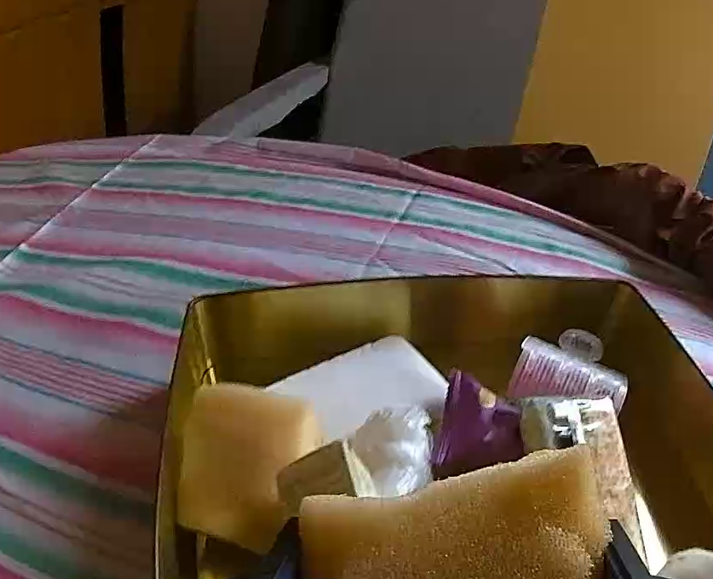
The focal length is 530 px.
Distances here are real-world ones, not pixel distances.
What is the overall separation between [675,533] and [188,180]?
0.519 meters

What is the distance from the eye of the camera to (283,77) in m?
0.919

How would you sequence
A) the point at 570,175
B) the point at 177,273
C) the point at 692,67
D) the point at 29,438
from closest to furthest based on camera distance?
1. the point at 29,438
2. the point at 177,273
3. the point at 570,175
4. the point at 692,67

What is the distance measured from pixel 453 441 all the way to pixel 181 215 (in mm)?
334

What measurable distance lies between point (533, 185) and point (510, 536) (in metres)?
0.545

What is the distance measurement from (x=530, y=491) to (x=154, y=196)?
482 millimetres

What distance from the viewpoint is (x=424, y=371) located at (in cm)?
28.5

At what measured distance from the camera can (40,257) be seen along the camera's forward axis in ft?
1.344

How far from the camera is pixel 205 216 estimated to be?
458 millimetres

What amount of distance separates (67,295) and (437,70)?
2.622 feet

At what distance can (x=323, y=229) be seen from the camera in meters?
0.443

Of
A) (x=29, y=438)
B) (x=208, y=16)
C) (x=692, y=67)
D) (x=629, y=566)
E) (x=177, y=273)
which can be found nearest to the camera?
(x=629, y=566)

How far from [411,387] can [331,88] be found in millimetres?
876

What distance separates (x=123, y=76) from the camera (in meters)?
1.038

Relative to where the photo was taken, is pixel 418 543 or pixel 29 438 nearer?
pixel 418 543

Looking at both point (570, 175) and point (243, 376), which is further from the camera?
point (570, 175)

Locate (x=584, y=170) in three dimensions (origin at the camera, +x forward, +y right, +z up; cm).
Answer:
(53.6, 24.6, 14.1)

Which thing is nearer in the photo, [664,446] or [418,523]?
[418,523]

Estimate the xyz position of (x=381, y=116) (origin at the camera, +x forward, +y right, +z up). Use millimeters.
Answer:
(1009, 38, 348)

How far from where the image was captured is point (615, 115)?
2.845 ft

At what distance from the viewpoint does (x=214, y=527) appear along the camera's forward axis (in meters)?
0.191

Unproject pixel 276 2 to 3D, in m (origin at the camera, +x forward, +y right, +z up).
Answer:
(1.043, -0.202, 0.649)

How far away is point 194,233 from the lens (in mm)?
436
